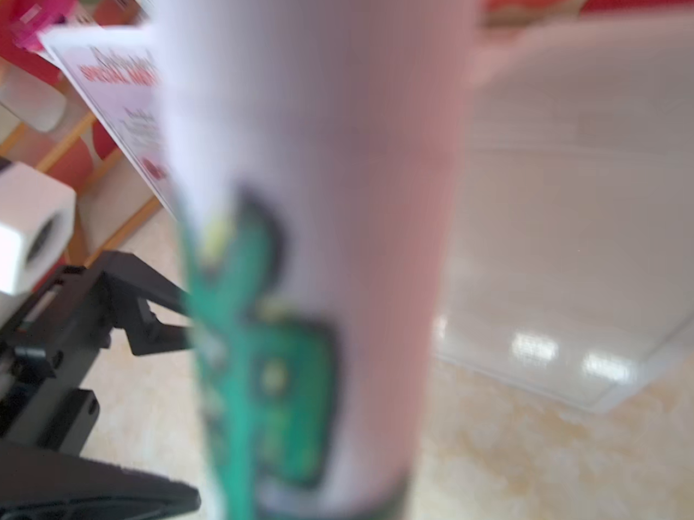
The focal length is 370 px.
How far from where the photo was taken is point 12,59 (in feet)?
1.44

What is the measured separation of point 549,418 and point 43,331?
1.231ft

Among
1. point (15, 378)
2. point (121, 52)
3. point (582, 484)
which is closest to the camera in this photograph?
point (15, 378)

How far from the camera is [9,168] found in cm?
11.1

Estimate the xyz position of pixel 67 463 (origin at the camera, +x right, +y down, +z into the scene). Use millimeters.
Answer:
(-99, 67, 118)

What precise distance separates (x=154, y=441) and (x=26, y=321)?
391 mm

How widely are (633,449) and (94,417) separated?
38.4cm

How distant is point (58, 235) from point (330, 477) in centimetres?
13.6

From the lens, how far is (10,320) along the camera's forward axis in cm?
14.2

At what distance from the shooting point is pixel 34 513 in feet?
0.40

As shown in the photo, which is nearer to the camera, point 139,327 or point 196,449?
point 139,327

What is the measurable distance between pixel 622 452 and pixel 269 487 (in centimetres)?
34.8

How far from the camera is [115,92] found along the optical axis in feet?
0.95

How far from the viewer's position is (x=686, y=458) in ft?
1.01

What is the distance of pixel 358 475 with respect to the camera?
15.3 centimetres

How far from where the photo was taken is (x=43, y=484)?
0.11 metres

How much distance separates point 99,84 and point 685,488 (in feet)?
1.79

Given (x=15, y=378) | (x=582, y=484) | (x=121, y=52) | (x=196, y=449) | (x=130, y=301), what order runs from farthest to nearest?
(x=196, y=449), (x=582, y=484), (x=121, y=52), (x=130, y=301), (x=15, y=378)

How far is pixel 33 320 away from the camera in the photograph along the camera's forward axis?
14.5cm

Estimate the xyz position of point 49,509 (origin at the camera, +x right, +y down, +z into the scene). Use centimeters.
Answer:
(-10.2, 8.0, 11.3)

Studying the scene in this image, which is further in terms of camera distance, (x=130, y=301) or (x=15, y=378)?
(x=130, y=301)

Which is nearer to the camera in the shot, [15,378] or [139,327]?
[15,378]

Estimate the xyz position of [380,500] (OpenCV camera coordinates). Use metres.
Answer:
(0.012, 0.085, 0.142)
